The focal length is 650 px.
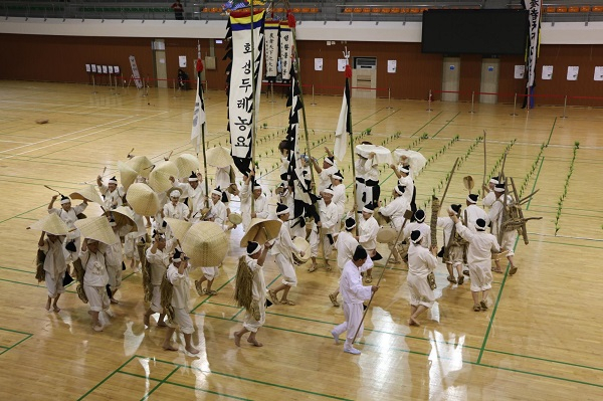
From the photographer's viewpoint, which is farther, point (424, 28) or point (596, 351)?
point (424, 28)

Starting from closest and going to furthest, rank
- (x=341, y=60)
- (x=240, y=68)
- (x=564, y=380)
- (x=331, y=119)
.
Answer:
(x=564, y=380), (x=240, y=68), (x=331, y=119), (x=341, y=60)

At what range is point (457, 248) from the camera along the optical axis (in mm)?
10859

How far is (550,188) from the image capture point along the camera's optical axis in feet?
53.6

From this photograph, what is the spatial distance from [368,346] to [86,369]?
12.5ft

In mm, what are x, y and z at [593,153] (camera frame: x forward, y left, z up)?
(19984, -9031, 1461)

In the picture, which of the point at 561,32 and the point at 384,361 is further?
the point at 561,32

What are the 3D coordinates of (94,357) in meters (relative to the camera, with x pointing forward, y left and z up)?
(8.81, 2.82, -2.14)

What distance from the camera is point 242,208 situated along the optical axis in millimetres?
12562

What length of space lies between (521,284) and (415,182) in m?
6.21

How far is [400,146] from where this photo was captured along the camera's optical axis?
21.1 m

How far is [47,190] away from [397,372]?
11.5 meters

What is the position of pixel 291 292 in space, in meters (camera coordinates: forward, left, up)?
(10.83, 0.16, -1.55)

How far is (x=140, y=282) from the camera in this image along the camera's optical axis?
11195 mm

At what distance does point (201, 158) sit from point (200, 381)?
12.0m

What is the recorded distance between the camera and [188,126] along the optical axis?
82.0 ft

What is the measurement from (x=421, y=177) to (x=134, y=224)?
378 inches

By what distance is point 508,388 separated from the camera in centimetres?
801

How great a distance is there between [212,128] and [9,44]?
21.8 m

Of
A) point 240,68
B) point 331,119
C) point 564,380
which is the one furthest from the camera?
point 331,119

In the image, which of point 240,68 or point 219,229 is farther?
point 240,68

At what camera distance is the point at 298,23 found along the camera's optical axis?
3152 cm

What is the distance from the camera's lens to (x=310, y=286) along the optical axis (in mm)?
11047
